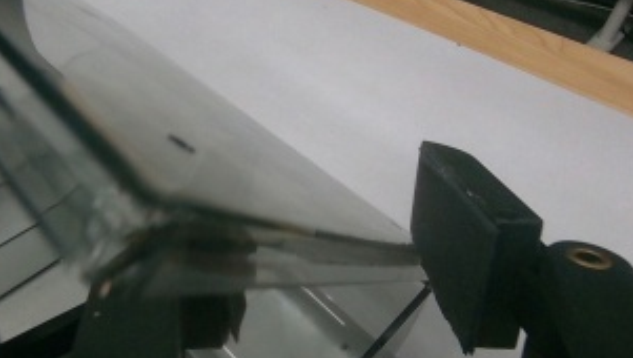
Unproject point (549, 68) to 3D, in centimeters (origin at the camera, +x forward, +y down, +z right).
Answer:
(32.7, -7.8, 16.3)

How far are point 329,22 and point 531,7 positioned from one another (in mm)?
1614

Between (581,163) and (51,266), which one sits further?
(581,163)

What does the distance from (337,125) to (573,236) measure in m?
0.121

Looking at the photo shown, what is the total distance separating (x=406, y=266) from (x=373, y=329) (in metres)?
0.057

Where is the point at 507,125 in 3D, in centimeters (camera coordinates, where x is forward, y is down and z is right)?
(25.3, -2.9, 10.3)

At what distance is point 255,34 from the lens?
303 millimetres

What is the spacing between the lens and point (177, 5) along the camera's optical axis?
327mm

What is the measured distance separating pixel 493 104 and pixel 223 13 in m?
0.192

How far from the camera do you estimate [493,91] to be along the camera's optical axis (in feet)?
0.894

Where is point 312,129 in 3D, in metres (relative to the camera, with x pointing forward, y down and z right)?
(0.243, -0.026, -0.003)

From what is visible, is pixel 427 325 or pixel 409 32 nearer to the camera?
pixel 427 325

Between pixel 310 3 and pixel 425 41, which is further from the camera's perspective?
pixel 310 3

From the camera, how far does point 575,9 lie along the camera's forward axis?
5.423ft

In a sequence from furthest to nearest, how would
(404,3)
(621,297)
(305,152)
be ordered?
(404,3) > (305,152) > (621,297)

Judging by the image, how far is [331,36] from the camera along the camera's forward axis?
30.5 centimetres

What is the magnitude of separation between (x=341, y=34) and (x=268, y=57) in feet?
0.184

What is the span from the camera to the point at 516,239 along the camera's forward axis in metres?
0.070

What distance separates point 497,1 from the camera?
1.674 m

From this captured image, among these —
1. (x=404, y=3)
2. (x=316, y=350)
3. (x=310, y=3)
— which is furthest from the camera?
(x=404, y=3)

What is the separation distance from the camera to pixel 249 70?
0.276m

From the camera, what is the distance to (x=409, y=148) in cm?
23.7

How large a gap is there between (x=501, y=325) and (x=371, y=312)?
10.7 centimetres
